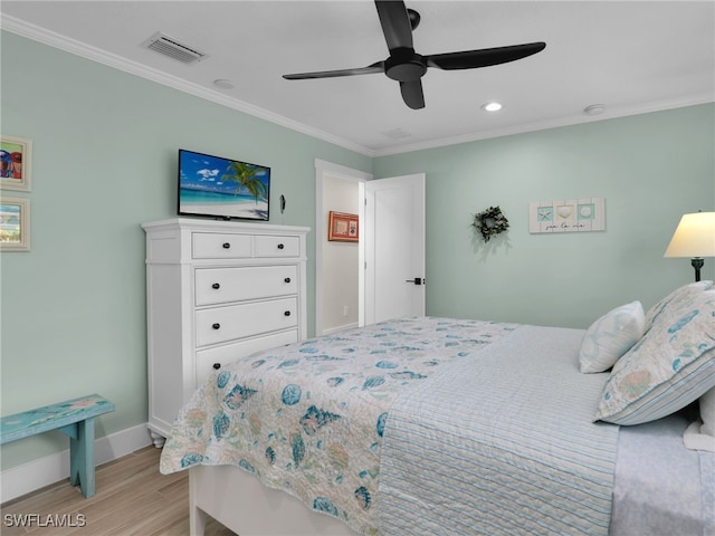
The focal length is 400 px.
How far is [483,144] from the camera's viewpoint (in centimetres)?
414

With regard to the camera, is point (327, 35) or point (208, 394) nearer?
point (208, 394)

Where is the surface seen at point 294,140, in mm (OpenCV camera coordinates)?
(-604, -1224, 3869)

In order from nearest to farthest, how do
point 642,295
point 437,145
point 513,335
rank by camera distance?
point 513,335
point 642,295
point 437,145

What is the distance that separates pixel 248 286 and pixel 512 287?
2601 mm

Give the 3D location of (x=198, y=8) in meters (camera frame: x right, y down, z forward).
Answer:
(-0.81, -1.33, 2.06)

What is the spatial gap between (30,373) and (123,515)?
0.94 metres

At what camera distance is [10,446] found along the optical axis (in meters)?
2.17

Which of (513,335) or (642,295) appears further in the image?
(642,295)

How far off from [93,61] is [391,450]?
110 inches

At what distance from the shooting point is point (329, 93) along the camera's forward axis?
123 inches

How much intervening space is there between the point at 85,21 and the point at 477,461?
2787 millimetres

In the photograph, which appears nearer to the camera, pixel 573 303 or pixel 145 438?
pixel 145 438

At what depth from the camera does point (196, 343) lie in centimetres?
248

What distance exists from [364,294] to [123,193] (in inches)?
109

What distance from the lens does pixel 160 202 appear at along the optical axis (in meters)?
2.84

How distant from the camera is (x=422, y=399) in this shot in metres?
1.26

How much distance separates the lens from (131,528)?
189 cm

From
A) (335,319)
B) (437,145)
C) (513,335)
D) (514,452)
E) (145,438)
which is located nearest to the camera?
(514,452)

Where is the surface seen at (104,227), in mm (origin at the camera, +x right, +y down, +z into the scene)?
(-1588, -256, 2537)

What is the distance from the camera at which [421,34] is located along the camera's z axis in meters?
2.30

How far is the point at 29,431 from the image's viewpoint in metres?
1.96

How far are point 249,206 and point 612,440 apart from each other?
2.91 m
